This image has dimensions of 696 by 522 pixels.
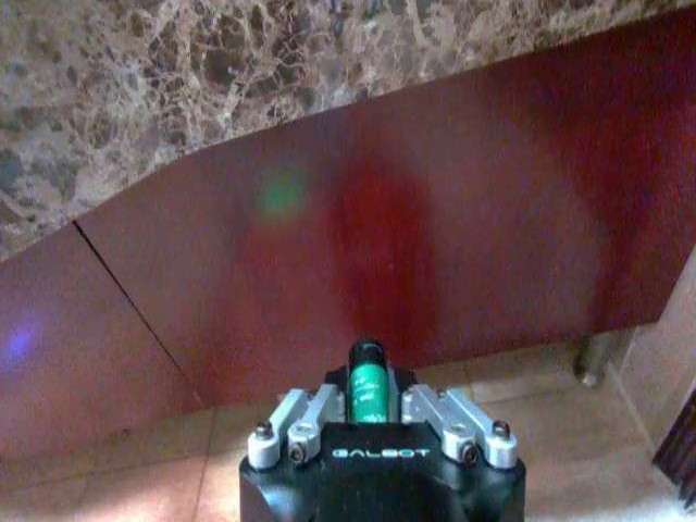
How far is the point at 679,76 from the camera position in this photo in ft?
1.19

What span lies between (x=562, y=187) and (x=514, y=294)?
0.466ft

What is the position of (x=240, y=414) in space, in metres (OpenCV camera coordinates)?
(-0.275, 0.270, 0.875)

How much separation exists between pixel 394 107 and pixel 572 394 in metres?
0.65

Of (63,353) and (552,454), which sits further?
(552,454)

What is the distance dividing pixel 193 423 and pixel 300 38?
82.4 centimetres

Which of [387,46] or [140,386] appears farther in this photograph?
[140,386]

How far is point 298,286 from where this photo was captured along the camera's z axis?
1.637 feet

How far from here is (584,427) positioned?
692 millimetres

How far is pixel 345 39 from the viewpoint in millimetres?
280

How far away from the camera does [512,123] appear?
0.38 meters

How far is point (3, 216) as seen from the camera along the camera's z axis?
10.99 inches

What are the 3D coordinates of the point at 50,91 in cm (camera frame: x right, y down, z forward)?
(-22.6, -10.0, 26.3)

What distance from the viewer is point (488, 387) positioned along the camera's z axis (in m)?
0.78

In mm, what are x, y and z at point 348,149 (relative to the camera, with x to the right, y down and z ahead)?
(-3, -100, 392)

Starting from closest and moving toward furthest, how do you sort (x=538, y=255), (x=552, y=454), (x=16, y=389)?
(x=538, y=255)
(x=16, y=389)
(x=552, y=454)

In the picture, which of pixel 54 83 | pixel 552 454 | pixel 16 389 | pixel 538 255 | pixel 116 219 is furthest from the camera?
pixel 552 454

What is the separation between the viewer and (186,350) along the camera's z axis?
560 millimetres

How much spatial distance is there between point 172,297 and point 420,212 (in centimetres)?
35.3

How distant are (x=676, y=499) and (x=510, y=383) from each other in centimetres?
28.8

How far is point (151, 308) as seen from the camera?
50.6cm

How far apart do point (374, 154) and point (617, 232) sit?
0.34m
